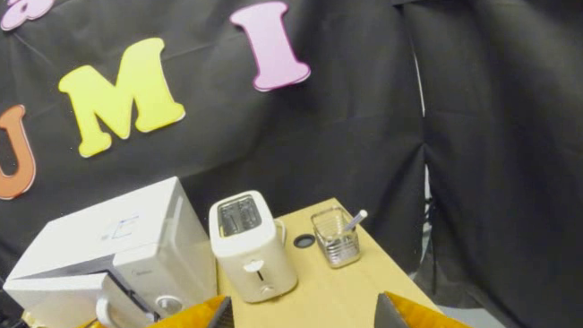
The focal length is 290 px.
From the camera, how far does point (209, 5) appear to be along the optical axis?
706 millimetres

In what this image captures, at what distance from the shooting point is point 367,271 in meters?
0.526

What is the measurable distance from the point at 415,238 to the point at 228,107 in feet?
3.237

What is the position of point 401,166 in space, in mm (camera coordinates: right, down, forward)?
(401, 4, 993)

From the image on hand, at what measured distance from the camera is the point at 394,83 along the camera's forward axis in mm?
889

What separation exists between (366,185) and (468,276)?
0.648 m

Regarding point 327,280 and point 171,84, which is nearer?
point 327,280

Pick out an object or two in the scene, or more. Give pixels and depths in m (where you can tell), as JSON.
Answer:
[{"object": "wire holder", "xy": [336, 236]}, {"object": "white toaster", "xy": [249, 245], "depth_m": 0.465}, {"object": "microwave", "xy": [124, 240], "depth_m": 0.395}]

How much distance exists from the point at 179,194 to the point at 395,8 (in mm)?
934

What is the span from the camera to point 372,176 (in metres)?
0.974

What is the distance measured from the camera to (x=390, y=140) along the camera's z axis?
37.32 inches

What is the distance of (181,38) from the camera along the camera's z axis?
28.34 inches

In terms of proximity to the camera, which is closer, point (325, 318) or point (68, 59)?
point (325, 318)

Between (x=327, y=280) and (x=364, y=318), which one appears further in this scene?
(x=327, y=280)

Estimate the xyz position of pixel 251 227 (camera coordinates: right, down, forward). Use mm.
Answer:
(-74, 131, 511)

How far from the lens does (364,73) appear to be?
85.9 cm

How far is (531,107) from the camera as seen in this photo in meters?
0.514

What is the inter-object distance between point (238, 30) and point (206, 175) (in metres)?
0.498
